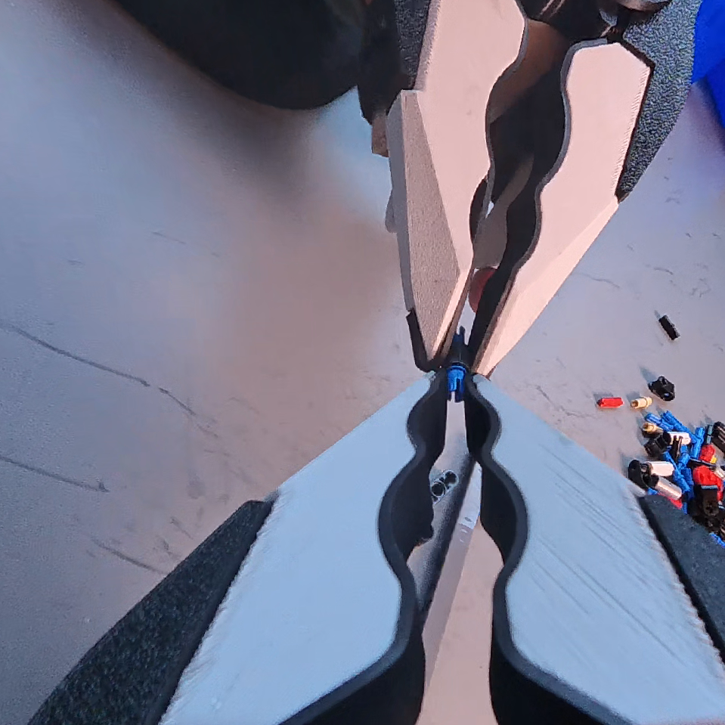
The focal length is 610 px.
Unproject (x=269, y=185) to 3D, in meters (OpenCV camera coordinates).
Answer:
(-0.034, -0.070, 0.275)

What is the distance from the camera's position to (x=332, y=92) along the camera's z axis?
0.315 m

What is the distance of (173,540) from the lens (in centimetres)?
18.6

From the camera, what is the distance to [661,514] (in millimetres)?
84

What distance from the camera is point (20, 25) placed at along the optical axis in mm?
262

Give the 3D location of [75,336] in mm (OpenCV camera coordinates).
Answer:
(-84, -5, 207)

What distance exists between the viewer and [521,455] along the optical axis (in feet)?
0.333

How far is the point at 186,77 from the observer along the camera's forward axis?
0.286m

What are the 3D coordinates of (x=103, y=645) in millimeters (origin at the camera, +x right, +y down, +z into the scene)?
(-30, 34, 75)

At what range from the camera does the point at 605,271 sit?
0.359 metres

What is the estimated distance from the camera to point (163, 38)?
0.949 ft

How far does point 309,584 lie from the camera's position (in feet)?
0.261
